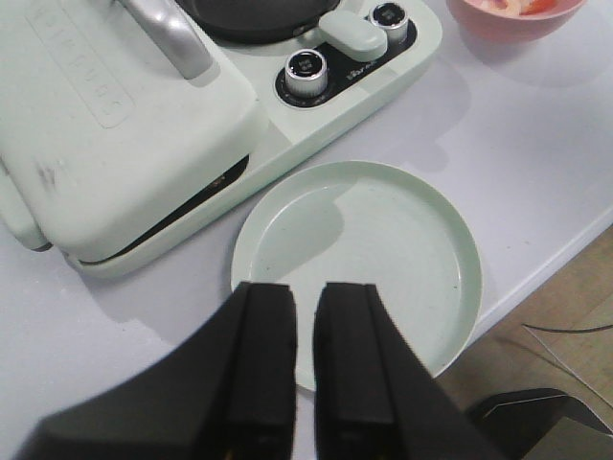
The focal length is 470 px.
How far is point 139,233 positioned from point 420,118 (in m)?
0.27

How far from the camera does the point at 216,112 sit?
302 mm

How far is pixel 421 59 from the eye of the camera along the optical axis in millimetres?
385

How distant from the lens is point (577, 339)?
113.1cm

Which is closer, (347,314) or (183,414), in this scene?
(183,414)

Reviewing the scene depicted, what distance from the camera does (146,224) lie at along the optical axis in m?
0.31

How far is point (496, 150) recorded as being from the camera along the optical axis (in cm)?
41.3

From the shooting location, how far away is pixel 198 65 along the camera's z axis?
306mm

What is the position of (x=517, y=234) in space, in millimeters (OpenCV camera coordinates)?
(168, 20, 377)

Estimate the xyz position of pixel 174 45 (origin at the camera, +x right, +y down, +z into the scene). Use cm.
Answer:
(-8.2, -10.1, 29.3)

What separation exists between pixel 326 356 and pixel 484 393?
45.06 inches

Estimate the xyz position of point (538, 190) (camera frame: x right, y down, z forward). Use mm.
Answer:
(192, -16, 393)

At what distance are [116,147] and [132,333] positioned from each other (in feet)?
0.47

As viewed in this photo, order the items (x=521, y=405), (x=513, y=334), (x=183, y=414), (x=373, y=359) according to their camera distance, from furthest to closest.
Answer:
(x=513, y=334) → (x=521, y=405) → (x=373, y=359) → (x=183, y=414)

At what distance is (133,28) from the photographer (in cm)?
33.3

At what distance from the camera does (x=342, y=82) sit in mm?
376

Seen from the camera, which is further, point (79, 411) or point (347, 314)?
point (347, 314)

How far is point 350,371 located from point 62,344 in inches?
13.55

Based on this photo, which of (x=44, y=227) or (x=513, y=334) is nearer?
(x=44, y=227)

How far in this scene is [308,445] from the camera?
318 millimetres

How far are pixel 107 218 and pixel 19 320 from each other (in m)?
0.15

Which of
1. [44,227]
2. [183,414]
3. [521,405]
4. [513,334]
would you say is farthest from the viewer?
[513,334]

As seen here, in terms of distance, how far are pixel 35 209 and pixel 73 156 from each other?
0.04 m
